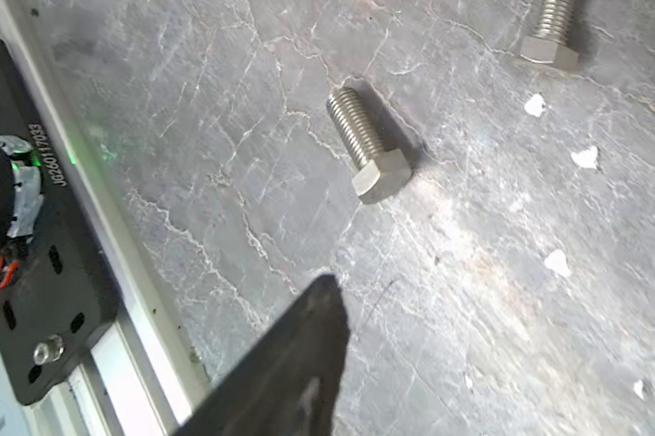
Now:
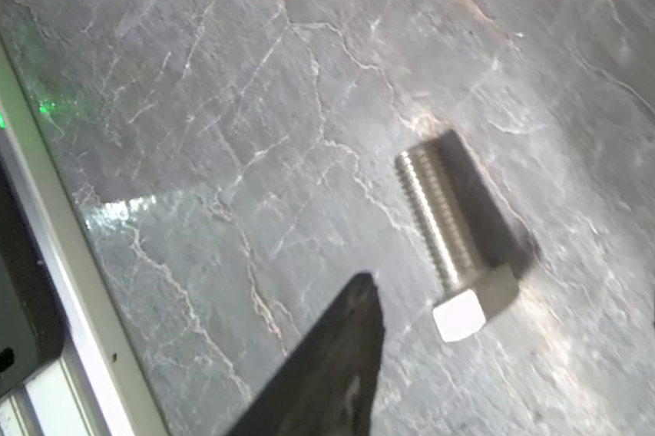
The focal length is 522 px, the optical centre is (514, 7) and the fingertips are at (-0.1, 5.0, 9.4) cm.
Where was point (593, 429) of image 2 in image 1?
[471, 257]
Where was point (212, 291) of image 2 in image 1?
[219, 239]
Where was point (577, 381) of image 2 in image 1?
[458, 226]
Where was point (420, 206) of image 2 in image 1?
[343, 127]
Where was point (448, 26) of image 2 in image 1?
[357, 18]
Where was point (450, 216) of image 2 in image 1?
[361, 126]
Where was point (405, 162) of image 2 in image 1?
[332, 102]
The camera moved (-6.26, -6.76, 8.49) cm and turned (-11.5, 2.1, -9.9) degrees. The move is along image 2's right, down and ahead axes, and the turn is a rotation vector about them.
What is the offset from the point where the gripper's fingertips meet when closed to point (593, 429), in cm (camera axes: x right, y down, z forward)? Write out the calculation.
Same point in image 1: (471, 257)
Lens distortion: small
With the camera's turn undone = (471, 257) rotated by (11.5, -2.1, 9.9) degrees = (424, 128)
Parallax in y = 128 - 429 = -301 px
Pixels from centre = 128 - 7 = 121 px
Depth = (focal length · move down - pixels from centre · move ahead) / parallax = (522 · (-6.76) - 121 · 8.49) / (-301) = (-3528.72 - 1027.29) / (-301) = -4556.01 / (-301) = 15.1 cm
Right of the camera ≈ 2.3 cm
Down from the camera ≈ 11.5 cm
Offset = (right, down, depth) - fingertips = (2.3, 11.5, 15.1) - (-0.1, 5.0, 9.4) = (2.4, 6.5, 5.7) cm
Between the fingers? no
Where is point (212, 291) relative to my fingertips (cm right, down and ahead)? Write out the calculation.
Same point in image 1: (219, 239)
Lens distortion: small
With the camera's turn undone = (219, 239) rotated by (11.5, -2.1, 9.9) degrees = (185, 74)
Parallax in y = 74 - 291 = -217 px
Pixels from centre = 74 - 7 = 67 px
Depth = (focal length · move down - pixels from centre · move ahead) / parallax = (522 · (-6.76) - 67 · 8.49) / (-217) = (-3528.72 - 568.83) / (-217) = -4097.55 / (-217) = 18.9 cm
Right of the camera ≈ -11.0 cm
Down from the camera ≈ 9.7 cm
Offset = (right, down, depth) - fingertips = (-11.0, 9.7, 18.9) - (-0.1, 5.0, 9.4) = (-10.9, 4.7, 9.5) cm
Between the fingers? no
